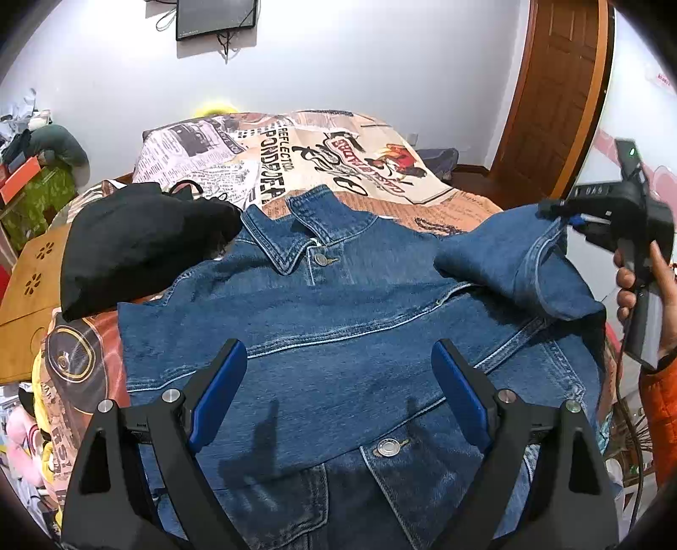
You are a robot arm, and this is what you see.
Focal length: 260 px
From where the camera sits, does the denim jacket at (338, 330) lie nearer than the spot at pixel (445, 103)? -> yep
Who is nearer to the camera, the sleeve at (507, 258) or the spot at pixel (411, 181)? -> the sleeve at (507, 258)
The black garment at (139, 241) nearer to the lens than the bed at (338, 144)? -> yep
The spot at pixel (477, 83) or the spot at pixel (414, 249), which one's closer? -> the spot at pixel (414, 249)
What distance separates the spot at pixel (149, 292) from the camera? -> 25.4 centimeters
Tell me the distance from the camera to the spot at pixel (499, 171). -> 177.8 centimeters
